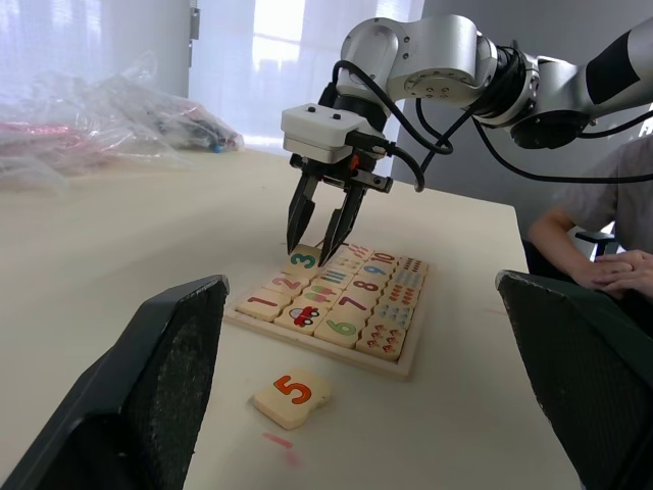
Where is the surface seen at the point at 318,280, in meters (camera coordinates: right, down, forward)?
(-0.006, 0.030, 0.332)

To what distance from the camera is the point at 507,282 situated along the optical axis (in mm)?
99

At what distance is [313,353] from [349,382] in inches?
1.18

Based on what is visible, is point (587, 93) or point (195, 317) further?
point (587, 93)

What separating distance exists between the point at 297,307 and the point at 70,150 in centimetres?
40.0

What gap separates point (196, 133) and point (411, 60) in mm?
578

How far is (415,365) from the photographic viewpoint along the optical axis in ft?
0.822

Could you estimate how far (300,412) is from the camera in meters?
0.195

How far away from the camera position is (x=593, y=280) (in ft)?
2.754

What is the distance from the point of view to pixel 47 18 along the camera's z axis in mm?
708

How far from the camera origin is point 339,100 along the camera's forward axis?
32.8 centimetres

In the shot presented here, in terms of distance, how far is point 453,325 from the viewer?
30.7 cm

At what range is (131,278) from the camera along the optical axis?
0.295 m

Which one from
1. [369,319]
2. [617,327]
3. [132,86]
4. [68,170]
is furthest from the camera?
[132,86]

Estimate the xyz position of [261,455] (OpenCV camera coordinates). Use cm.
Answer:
(-2.8, 9.2, 17.2)

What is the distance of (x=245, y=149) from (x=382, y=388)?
75.8 centimetres

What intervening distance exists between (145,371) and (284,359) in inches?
7.20

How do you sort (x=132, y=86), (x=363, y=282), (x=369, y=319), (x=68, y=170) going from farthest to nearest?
(x=132, y=86), (x=68, y=170), (x=363, y=282), (x=369, y=319)

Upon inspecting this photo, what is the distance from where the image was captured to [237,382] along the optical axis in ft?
0.694

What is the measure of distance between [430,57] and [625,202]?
0.795 metres

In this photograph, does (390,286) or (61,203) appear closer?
(390,286)

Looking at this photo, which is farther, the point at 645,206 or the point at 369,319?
the point at 645,206

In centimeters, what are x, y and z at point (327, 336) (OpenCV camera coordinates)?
(0.1, 5.9, 25.8)
